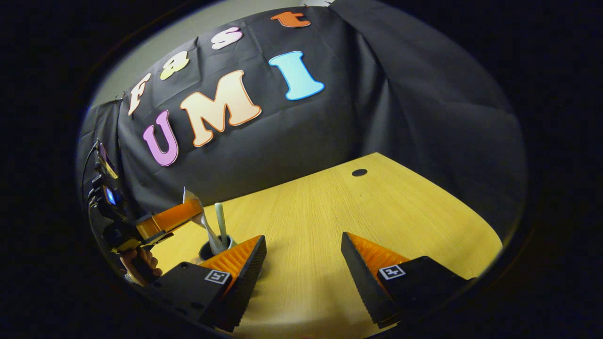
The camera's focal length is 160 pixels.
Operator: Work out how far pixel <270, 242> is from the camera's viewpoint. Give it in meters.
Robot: 0.305m
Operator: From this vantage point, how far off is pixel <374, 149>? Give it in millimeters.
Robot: 645mm
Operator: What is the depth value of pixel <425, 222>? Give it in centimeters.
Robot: 18.6cm
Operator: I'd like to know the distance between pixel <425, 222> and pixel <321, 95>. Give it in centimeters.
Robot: 61.1cm
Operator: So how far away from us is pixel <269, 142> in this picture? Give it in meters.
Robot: 0.622m
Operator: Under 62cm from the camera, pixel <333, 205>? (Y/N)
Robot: Y
